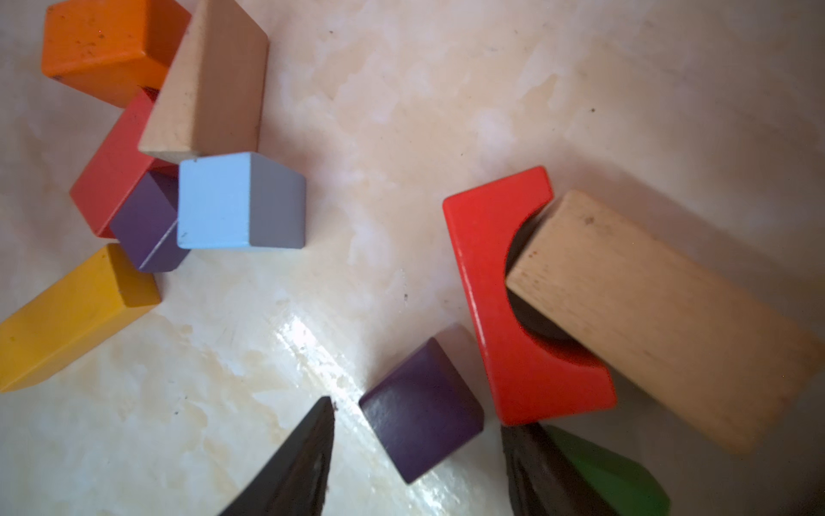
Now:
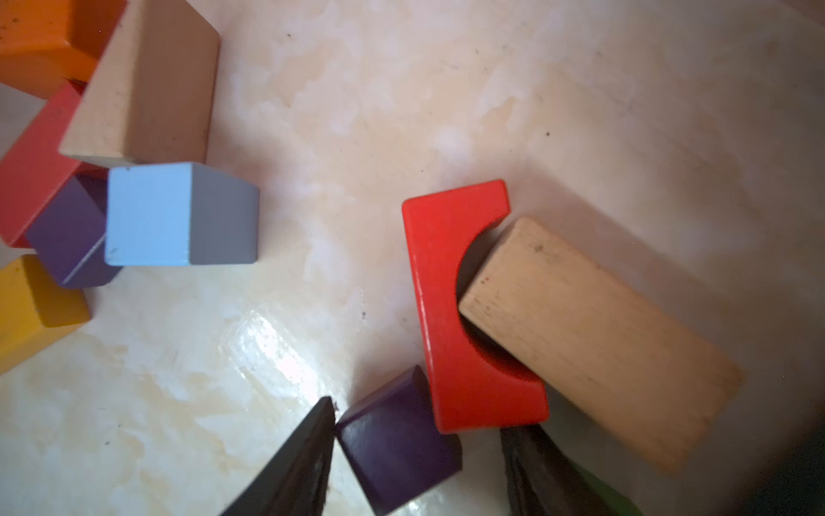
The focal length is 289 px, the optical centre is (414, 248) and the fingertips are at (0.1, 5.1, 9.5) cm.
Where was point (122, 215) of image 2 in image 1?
[191, 202]
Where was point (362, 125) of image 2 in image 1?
[402, 113]
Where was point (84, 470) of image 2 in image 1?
[157, 436]
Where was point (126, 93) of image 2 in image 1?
[193, 93]
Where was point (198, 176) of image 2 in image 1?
[255, 164]
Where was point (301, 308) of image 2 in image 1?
[346, 291]
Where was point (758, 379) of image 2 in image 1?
out of view
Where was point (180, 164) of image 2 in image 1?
[240, 154]
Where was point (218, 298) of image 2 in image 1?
[270, 282]
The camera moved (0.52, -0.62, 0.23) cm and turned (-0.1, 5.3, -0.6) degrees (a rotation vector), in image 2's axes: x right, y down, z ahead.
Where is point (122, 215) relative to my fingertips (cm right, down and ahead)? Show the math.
Same point in image 1: (191, 202)
Lens distortion: small
Without the rotation = (191, 202) rotated by (0.1, -5.3, 0.6) degrees = (145, 195)
Shift in x = 145 − 122 = 23 px
Pixels from centre = 145 − 414 = -269 px
Depth = (focal length × move right − pixels from centre × move ahead) ÷ shift = (289 × 0.52 − (-269) × 0.23) ÷ 23 = (150.28 − (-61.87)) ÷ 23 = 212.15 ÷ 23 = 9.2 cm
Right of the camera = (x − centre x) × depth ÷ focal length = (122 − 414) × 9.2 ÷ 289 = -9.3 cm
Down from the camera = (y − centre y) × depth ÷ focal length = (215 − 248) × 9.2 ÷ 289 = -1.1 cm
From the fingertips = (right, down, depth) − fingertips = (-9.3, -1.1, 9.2) − (0.1, 5.1, 9.5) = (-9.4, -6.2, -0.3) cm
Between the fingers? no
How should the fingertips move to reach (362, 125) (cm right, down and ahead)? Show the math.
Same point in image 1: (402, 113)
Lens distortion: small, but non-square pixels can throw off triangulation
Estimated depth ≈ 11.2 cm
Right of the camera ≈ -2.0 cm
Down from the camera ≈ -4.4 cm
From the fingertips = (right, down, depth) − fingertips = (-2.0, -4.4, 11.2) − (0.1, 5.1, 9.5) = (-2.1, -9.5, 1.7) cm
Between the fingers? no
